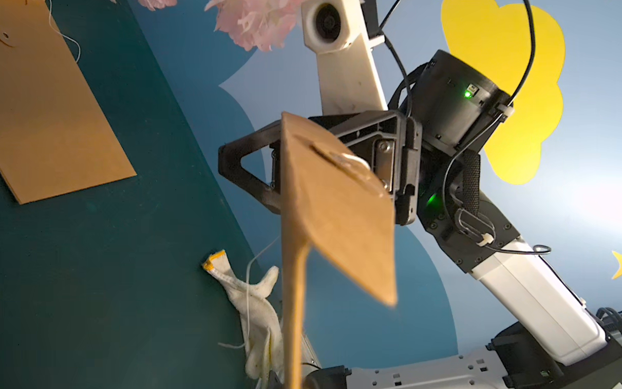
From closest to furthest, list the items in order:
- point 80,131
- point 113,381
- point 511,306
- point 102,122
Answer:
1. point 113,381
2. point 511,306
3. point 80,131
4. point 102,122

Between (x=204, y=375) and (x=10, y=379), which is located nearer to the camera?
(x=10, y=379)

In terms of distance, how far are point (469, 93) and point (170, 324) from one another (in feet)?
1.289

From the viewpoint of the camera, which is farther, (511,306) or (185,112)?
(185,112)

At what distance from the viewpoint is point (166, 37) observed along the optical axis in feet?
2.151

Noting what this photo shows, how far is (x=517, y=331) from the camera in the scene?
0.444 meters

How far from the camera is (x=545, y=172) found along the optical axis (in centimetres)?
66.8

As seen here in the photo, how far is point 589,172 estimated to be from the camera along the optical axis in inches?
25.97

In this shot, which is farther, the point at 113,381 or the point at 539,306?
the point at 539,306

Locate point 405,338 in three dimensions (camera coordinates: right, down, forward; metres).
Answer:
(0.205, 0.297, 0.774)

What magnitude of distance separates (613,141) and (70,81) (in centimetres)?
86.7

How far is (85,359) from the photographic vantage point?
0.298 m

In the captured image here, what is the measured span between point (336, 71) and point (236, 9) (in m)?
0.080

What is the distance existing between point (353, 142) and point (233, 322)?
431 millimetres

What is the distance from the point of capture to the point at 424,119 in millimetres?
279

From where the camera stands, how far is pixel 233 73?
67.5 centimetres

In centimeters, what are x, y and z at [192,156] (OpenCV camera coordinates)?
(-22.0, -6.4, 62.2)

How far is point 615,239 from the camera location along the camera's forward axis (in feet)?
2.231

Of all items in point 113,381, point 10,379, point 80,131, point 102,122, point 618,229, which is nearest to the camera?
point 10,379

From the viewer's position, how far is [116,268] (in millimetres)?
367

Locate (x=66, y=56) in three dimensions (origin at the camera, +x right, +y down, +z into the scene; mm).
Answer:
(-306, -161, 413)

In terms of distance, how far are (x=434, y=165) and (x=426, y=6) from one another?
46.2cm

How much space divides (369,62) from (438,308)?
2.156ft
